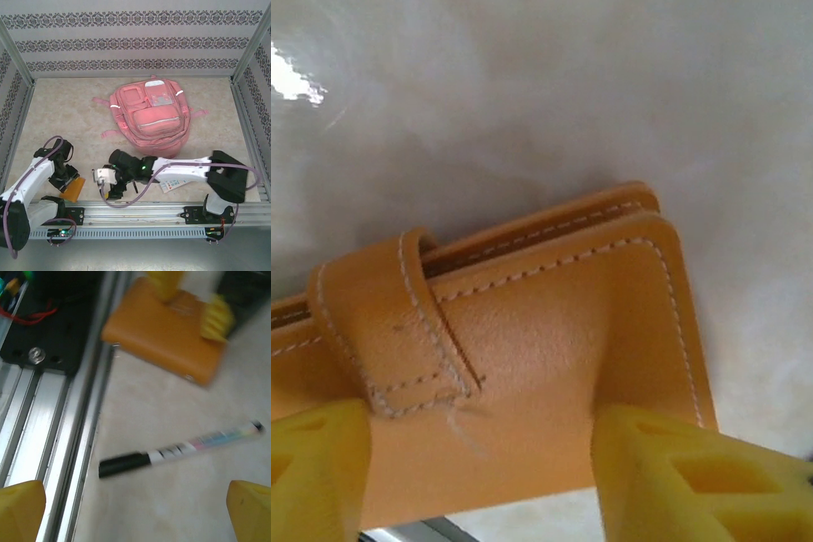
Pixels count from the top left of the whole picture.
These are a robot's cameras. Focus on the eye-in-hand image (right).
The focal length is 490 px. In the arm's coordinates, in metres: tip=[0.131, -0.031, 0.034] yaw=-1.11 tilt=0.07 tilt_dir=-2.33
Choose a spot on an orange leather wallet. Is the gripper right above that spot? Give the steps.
Orange leather wallet: pixel (534, 342)
Spot straight below the gripper: (479, 407)
Offset right in the picture ≈ 0.009 m
Offset up in the picture ≈ 0.017 m
Picture right, in the arm's axes = (cos(yaw), sin(yaw)) = (cos(-1.11), sin(-1.11)) = (0.445, -0.896)
Picture up, in the arm's axes = (-sin(yaw), cos(yaw)) = (0.896, 0.445)
Move = offset right × picture right + offset up × picture up = 0.009 × (0.445, -0.896) + 0.017 × (0.896, 0.445) = (0.019, 0.000) m
Target = tip + move = (0.131, -0.031) + (0.019, 0.000) = (0.150, -0.031) m
Length of the move = √(0.019² + 0.000²) = 0.019 m
Lined up (within 0.02 m)? 0.019 < 0.02, so yes
